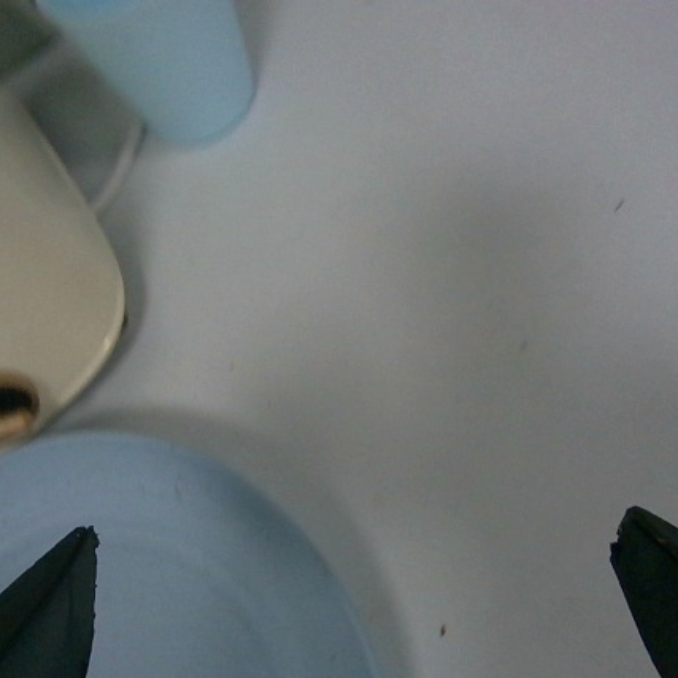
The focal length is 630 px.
tool tip to the light blue plate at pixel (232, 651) along axis	64 mm
Up or down in image to aim the fingers at the light blue plate	down
the light blue plate left/right of gripper	left
